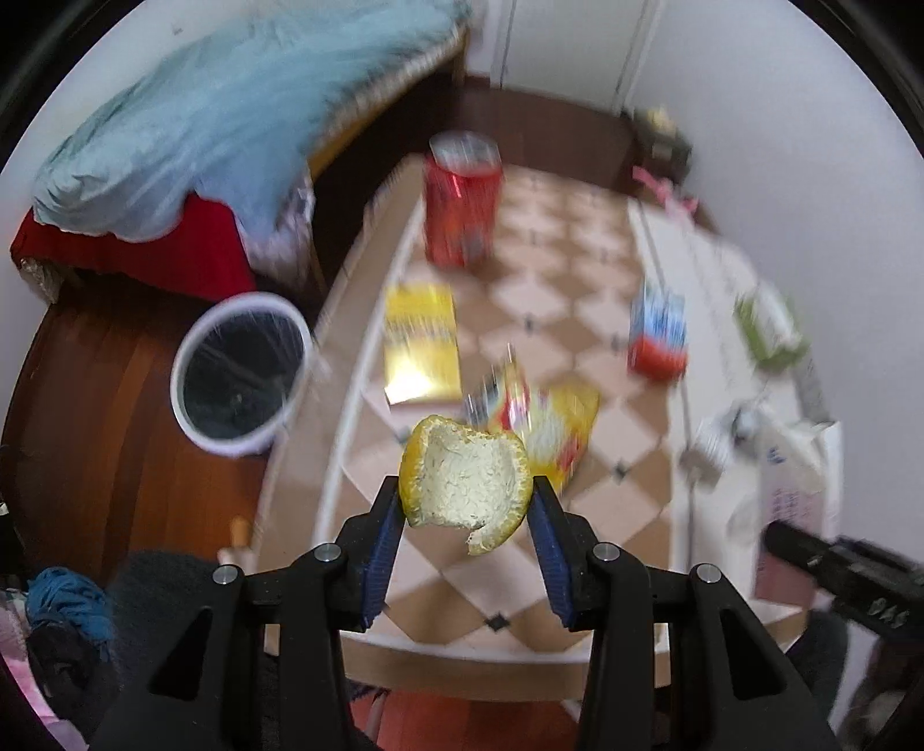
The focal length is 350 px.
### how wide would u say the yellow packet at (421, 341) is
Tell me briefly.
About 60 mm across.

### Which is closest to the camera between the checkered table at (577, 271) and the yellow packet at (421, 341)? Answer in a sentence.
That's the yellow packet.

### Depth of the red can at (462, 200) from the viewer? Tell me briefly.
Looks like 252 mm.

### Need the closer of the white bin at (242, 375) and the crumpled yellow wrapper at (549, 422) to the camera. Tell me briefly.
Closer: the crumpled yellow wrapper

